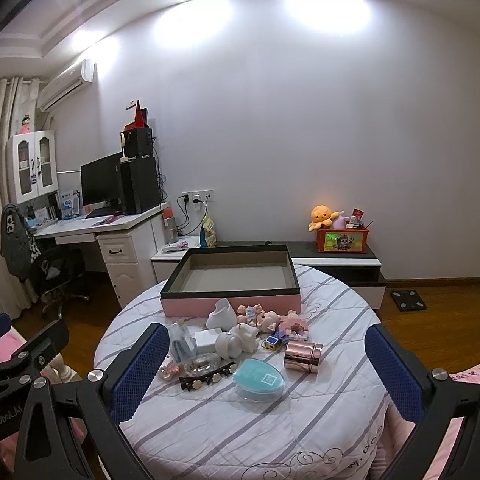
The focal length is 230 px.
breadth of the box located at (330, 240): 14.9 cm.
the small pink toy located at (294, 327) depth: 38.3 cm.
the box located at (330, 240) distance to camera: 144.6 cm.
